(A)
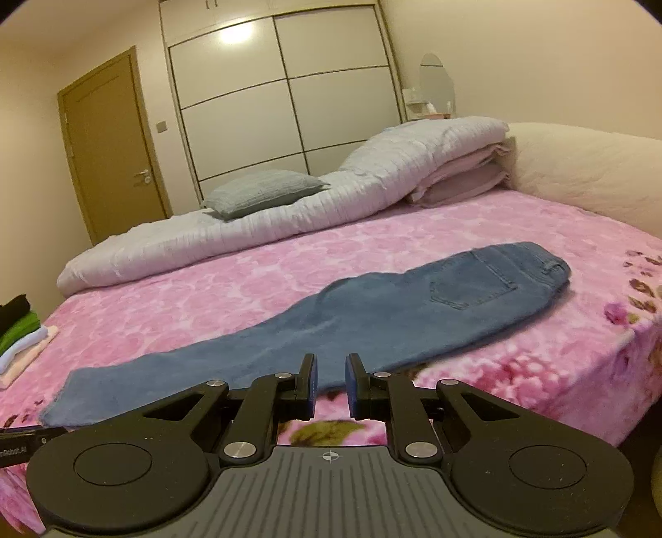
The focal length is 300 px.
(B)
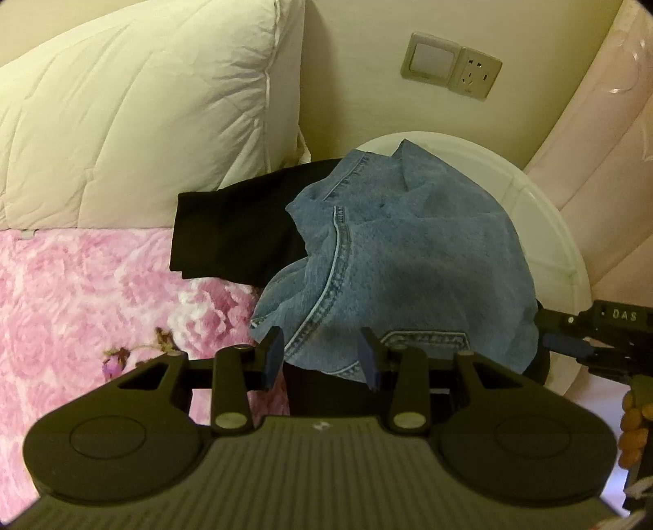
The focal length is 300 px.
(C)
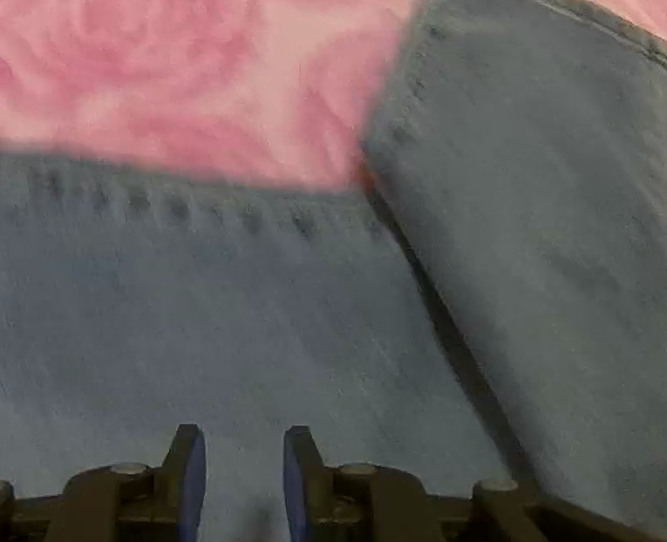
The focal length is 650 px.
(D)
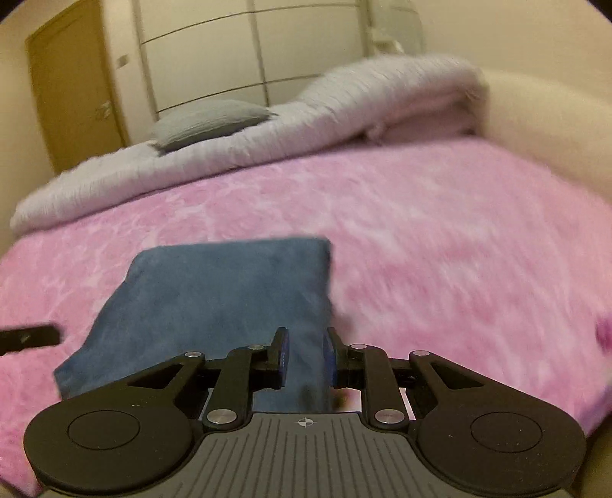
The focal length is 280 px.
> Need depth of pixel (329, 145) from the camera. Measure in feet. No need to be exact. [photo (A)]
~7 feet.
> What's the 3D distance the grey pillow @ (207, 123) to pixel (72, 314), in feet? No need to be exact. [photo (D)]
~2 feet.
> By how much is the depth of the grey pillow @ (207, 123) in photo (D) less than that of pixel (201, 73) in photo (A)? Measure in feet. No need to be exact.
3 feet.
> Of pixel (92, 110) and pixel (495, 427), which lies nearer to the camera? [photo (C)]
Pixel (495, 427).
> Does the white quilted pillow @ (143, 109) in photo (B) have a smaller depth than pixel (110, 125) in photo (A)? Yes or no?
Yes.
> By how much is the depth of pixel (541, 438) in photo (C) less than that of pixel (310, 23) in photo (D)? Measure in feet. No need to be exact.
4 feet.
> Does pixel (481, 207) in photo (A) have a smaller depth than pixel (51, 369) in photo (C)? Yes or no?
No.
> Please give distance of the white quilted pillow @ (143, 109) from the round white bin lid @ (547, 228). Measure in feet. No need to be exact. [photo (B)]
~2 feet.
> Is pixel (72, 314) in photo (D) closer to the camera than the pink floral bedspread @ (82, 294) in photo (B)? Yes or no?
No.
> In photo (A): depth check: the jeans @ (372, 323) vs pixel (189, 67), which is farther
Pixel (189, 67).
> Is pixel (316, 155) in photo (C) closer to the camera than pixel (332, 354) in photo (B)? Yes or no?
No.
